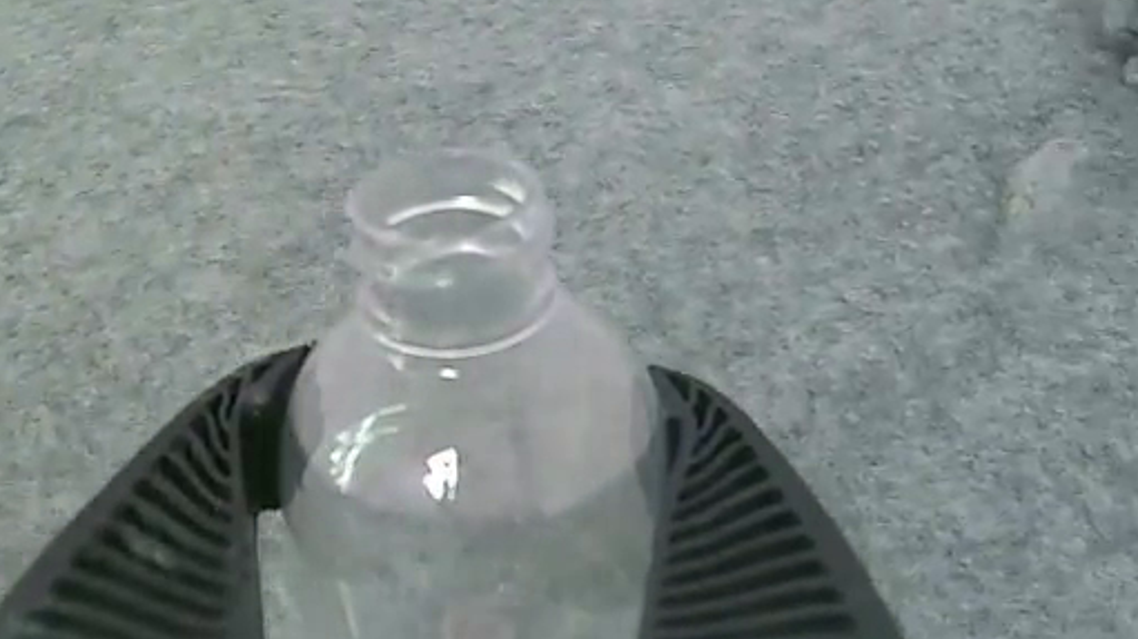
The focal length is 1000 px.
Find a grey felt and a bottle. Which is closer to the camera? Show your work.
Grey felt: at (856, 177), depth ~ 30.8 cm
Bottle: at (471, 468), depth ~ 10.7 cm
Depths: 10.7 < 30.8
Answer: bottle
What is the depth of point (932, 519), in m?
0.232
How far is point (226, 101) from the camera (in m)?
0.348
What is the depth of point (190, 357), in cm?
28.1
